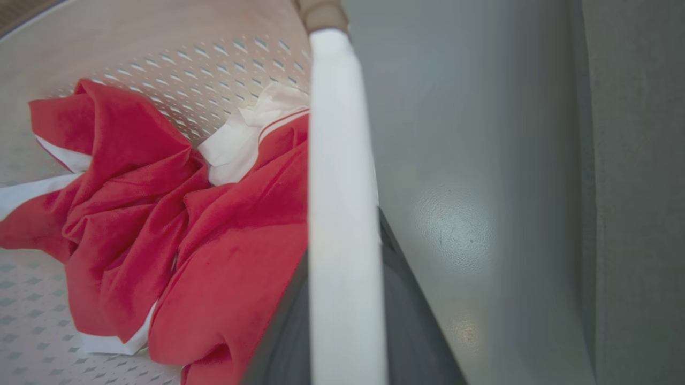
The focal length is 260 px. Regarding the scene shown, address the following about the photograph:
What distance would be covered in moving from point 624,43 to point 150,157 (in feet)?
1.08

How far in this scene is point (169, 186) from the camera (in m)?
0.20

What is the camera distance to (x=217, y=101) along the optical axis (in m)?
0.19

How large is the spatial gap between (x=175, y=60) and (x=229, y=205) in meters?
0.09

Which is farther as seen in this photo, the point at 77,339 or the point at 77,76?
the point at 77,339

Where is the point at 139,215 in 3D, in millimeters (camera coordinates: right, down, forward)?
(-149, 19, 187)

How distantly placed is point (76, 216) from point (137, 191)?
4.1 cm

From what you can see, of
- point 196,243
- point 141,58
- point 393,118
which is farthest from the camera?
point 393,118

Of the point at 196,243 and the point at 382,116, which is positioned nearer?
the point at 196,243

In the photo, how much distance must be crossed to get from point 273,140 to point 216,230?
0.07 meters

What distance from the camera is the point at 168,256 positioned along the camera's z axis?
0.645ft

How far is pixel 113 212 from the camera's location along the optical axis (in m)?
0.18

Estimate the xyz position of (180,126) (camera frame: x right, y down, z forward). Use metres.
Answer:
(-0.133, -0.053, 0.212)

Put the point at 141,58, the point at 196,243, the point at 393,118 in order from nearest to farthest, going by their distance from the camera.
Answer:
the point at 141,58
the point at 196,243
the point at 393,118

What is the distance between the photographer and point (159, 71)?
6.27 inches

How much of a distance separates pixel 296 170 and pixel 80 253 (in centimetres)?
16.2

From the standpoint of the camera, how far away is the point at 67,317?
203 mm

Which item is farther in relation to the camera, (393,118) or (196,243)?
(393,118)

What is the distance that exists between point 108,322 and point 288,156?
0.577ft

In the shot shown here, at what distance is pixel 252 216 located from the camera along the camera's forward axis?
177mm

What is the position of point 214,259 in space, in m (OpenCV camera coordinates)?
(-0.085, 0.046, 0.174)

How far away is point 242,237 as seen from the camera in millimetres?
174

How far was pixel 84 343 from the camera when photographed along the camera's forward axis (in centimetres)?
19.5
